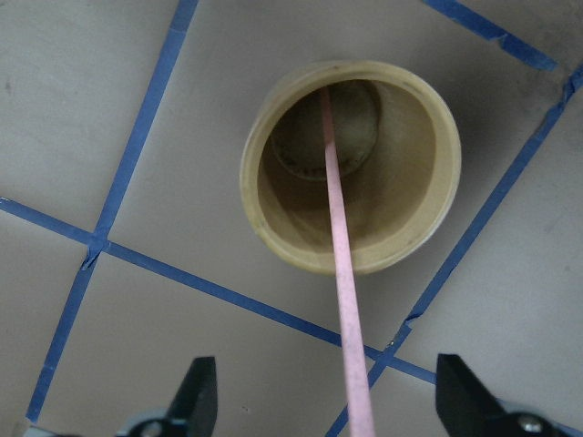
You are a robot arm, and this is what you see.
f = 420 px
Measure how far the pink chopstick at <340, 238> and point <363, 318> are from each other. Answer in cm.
17.2
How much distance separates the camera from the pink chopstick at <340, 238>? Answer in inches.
6.7
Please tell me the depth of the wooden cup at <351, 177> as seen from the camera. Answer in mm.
269
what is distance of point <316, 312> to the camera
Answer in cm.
32.2
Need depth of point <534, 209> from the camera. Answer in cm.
29.7
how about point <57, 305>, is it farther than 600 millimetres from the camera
No
